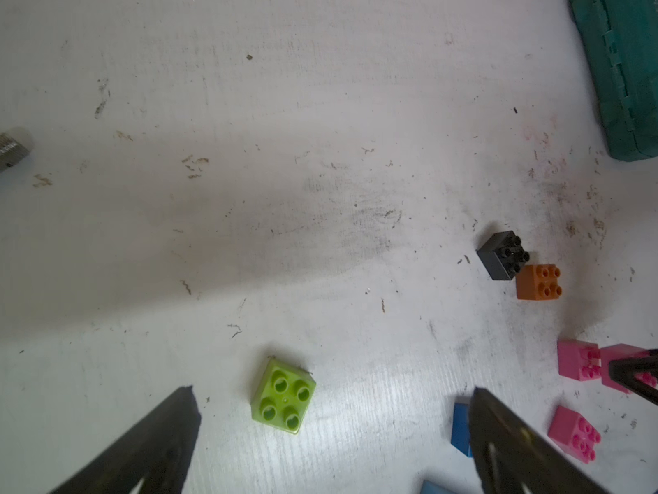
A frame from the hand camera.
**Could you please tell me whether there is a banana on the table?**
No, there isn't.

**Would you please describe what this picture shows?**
A gripper's dark fingers reach over a scuffed white surface with scattered toy bricks in lime green, black, orange, pink and blue, and a teal object sits in the top right corner.

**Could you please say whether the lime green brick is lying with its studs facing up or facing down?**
The lime green brick has its studs facing up.

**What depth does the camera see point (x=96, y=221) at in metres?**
approx. 0.171 m

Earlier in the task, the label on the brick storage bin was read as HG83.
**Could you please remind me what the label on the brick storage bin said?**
The label on the brick storage bin said HG83.

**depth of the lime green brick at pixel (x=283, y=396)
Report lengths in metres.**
approx. 0.175 m

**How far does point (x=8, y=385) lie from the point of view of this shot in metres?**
approx. 0.152 m

